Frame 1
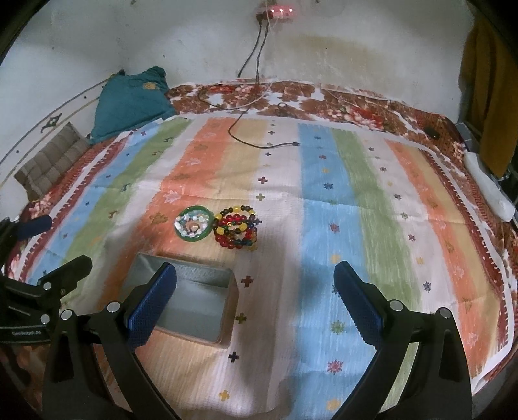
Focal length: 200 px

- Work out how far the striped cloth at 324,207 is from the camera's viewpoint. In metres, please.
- 0.363 meters
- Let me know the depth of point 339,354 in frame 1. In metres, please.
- 0.196 meters
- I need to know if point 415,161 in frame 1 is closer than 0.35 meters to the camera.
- No
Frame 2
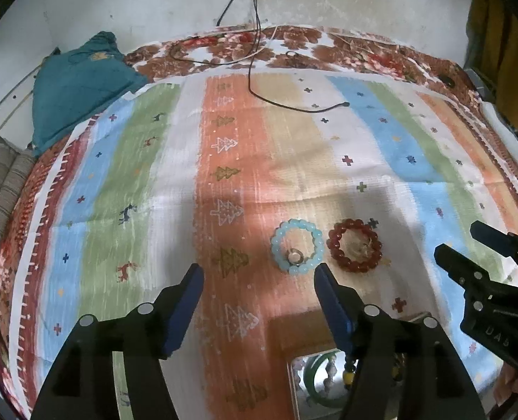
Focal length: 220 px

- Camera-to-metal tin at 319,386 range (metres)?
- 0.156 meters
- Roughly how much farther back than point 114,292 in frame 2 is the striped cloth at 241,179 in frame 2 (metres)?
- 0.086 meters
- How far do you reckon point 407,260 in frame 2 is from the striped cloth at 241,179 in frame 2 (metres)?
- 0.252 meters
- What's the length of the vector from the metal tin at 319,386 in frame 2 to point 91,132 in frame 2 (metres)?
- 0.621 meters
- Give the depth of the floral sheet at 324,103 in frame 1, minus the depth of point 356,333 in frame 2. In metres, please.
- 0.669 meters
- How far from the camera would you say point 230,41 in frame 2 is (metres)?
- 0.588 meters
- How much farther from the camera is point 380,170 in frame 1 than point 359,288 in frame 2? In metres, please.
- 0.249 meters
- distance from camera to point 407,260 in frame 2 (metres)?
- 0.228 meters
